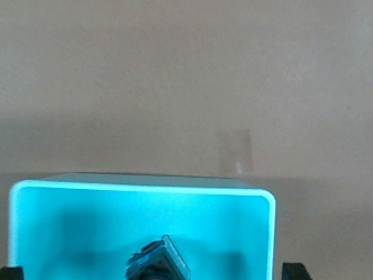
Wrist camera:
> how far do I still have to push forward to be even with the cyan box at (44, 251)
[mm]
117 millimeters
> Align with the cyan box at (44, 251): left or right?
Left
